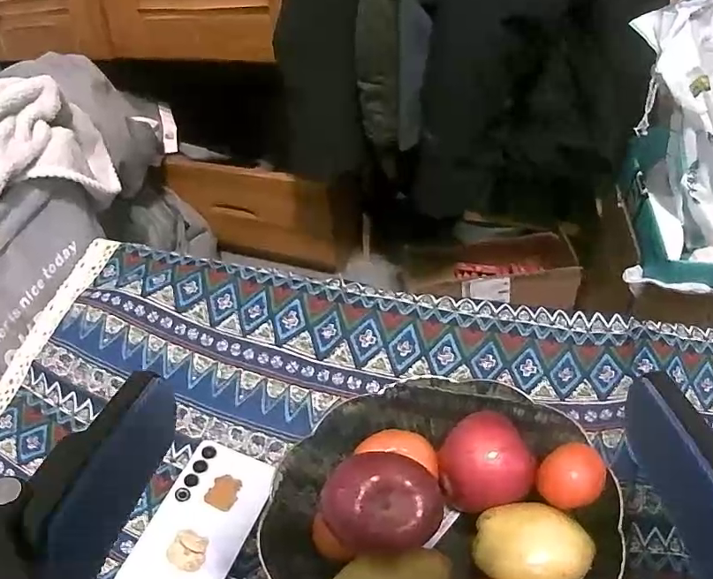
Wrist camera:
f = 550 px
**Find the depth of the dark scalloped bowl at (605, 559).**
30.3 centimetres

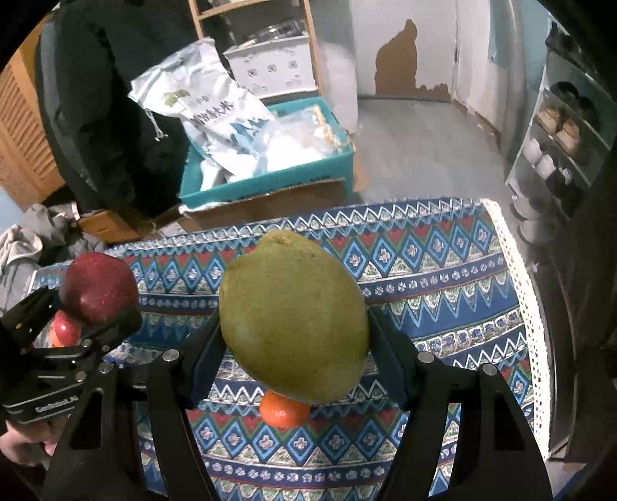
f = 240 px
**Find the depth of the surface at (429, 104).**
118.6 centimetres

